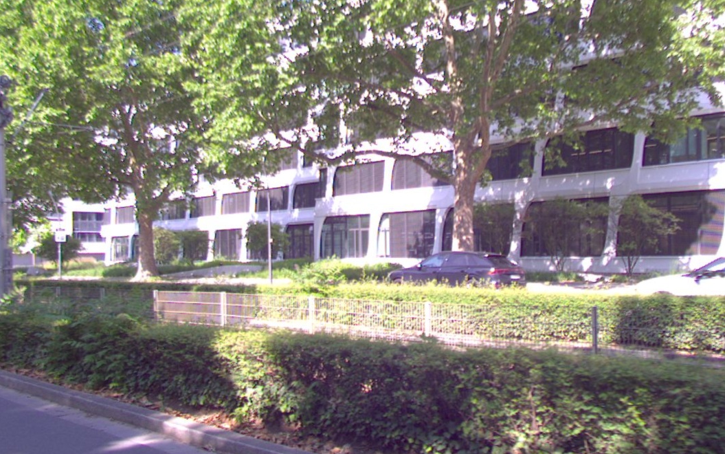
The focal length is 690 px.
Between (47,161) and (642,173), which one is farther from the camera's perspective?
(47,161)

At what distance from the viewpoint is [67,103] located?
139ft

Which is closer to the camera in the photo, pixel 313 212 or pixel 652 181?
pixel 652 181

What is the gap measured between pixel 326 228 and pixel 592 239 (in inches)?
825

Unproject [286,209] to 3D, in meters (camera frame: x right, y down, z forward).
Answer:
(-6.93, -1.55, 63.85)

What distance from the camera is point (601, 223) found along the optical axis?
98.5ft

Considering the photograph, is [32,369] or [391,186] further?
[391,186]

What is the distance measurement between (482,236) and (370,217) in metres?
13.8

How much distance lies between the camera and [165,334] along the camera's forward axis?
24.0ft

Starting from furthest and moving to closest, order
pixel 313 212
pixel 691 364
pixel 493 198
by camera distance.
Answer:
pixel 313 212 > pixel 493 198 > pixel 691 364

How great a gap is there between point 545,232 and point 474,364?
23738mm

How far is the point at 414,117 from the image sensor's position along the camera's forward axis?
29.8 meters

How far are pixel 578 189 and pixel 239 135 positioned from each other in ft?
60.4

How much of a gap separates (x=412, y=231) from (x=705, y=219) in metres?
18.5

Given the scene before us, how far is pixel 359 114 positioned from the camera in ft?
114

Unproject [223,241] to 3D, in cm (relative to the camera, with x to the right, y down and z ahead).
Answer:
(-1397, 151, 7036)

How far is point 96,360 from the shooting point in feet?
26.6

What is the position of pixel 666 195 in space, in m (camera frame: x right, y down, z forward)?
(15.09, -1.53, 33.37)

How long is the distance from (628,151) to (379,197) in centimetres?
1762

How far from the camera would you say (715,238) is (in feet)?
105

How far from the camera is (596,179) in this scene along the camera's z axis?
1411 inches

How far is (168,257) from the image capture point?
63.5 meters

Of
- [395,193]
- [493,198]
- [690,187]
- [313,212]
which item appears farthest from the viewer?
[313,212]
